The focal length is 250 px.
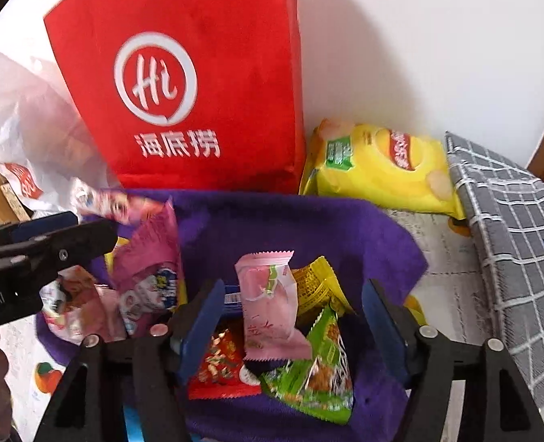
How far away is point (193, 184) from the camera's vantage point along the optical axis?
249mm

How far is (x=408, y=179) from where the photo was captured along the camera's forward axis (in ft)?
0.75

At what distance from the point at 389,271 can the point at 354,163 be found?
0.11m

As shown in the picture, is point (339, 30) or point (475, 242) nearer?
point (475, 242)

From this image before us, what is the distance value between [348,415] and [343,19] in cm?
37.1

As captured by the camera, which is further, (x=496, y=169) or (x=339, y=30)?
(x=496, y=169)

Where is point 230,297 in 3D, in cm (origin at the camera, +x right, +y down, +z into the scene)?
(-3.2, 5.8, 18.2)

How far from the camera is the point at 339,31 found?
21.2 cm

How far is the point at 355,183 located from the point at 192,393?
235 millimetres

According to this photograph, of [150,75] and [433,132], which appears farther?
[433,132]

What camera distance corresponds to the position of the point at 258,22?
11.6cm

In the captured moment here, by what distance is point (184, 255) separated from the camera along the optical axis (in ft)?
0.79

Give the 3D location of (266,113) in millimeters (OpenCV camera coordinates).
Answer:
(-5, -79, 172)

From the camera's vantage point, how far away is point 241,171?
0.22 m

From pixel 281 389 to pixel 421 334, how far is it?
100 millimetres

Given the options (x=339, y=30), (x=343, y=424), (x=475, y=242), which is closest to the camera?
(x=343, y=424)

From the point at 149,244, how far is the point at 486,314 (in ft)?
1.03

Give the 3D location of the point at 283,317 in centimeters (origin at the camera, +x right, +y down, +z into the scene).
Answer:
(0.6, 5.4, 13.2)

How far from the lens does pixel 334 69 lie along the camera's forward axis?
25.1 cm

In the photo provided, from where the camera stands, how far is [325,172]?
23.5cm

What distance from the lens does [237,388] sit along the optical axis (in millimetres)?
150

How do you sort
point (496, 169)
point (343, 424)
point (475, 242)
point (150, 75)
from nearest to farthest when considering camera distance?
point (343, 424)
point (150, 75)
point (475, 242)
point (496, 169)

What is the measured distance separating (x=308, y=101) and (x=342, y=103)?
0.04m
